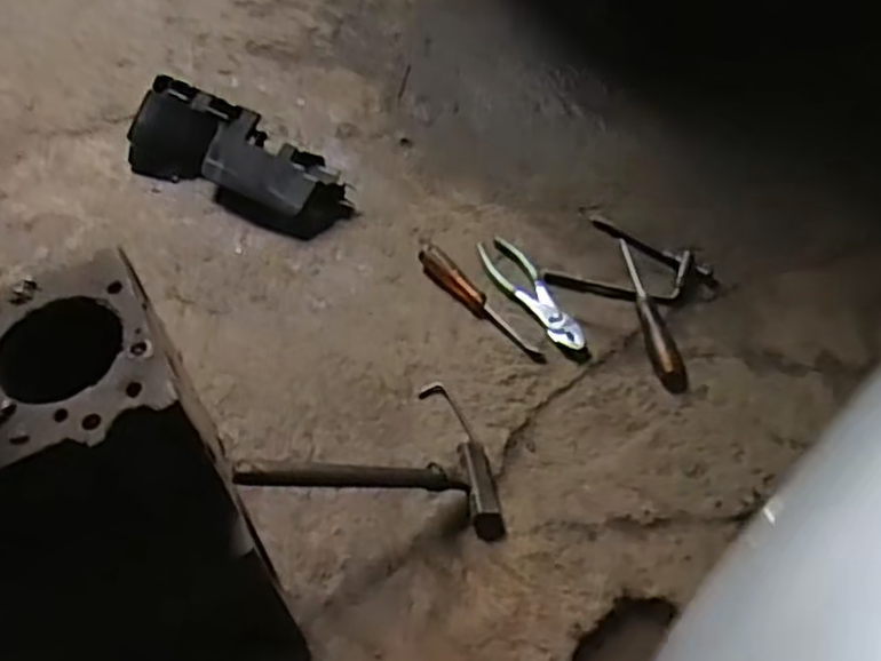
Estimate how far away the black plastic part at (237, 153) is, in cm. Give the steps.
Edges: (133, 118), (345, 200)
Physical span parallel to the image plane ≈ 30.9 cm
Span in pixels = √((345 - 133)² + (200 - 118)²) = 227 px
Focal length ≈ 860 px
Depth = focal length · physical span / span in pixels = 860 · 30.9 / 227 = 117.1 cm
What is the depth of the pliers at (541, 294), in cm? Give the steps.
Edges: (477, 243), (587, 354)
Physical span parallel to the image plane ≈ 18.6 cm
Span in pixels = √((587 - 477)² + (354 - 243)²) = 156 px
Depth = focal length · physical span / span in pixels = 860 · 18.6 / 156 = 102.5 cm
